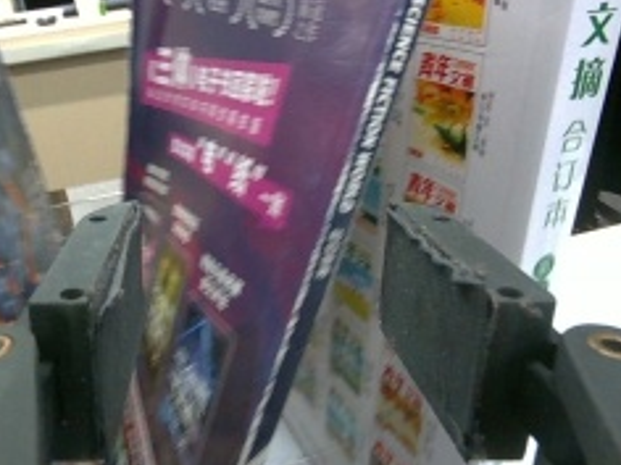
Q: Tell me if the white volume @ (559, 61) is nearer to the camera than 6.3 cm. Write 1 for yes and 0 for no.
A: 0
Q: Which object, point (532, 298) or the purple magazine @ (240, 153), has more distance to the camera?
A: The purple magazine @ (240, 153), I'd say.
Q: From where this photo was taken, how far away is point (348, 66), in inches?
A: Its depth is about 4.3 in.
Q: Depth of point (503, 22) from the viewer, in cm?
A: Close to 14.0 cm.
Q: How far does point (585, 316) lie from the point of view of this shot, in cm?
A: That's 40.1 cm.
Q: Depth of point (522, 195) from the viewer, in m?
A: It's 0.149 m away.
